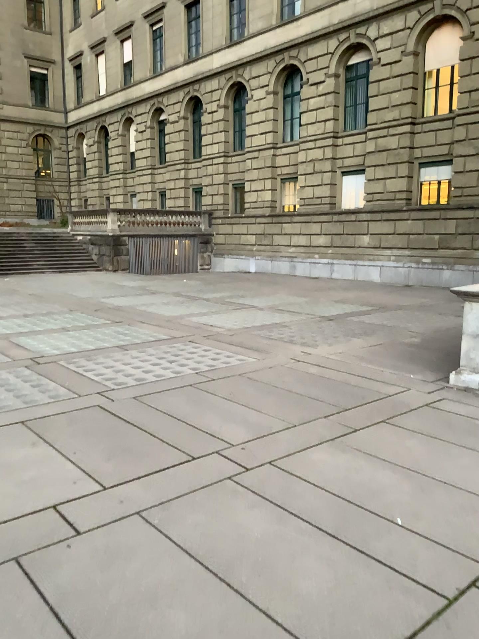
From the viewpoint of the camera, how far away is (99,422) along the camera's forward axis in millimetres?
4805

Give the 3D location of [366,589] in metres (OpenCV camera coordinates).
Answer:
(0.63, 1.36, 2.60)

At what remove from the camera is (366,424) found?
4812mm

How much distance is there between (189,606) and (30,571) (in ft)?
2.83

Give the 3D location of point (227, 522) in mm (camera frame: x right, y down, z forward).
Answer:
(-69, 1263, 3199)

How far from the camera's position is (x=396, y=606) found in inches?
97.4

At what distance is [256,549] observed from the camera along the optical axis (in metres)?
2.92

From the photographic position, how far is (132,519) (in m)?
3.21

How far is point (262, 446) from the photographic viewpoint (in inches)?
170

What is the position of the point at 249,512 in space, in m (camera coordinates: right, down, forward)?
(0.07, 1.25, 3.32)

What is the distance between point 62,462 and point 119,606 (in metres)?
1.74

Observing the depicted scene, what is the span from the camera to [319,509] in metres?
3.36

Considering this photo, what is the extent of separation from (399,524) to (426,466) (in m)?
0.90

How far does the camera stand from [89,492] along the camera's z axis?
3545 millimetres

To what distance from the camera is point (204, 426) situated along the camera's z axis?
475 centimetres
